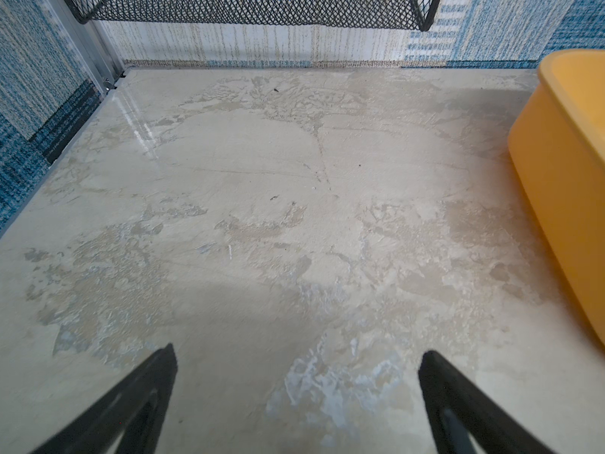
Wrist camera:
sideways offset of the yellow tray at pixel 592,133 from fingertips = Right by 17.4 cm.
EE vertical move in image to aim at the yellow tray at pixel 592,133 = Up.
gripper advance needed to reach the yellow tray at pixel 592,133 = 9.4 cm.
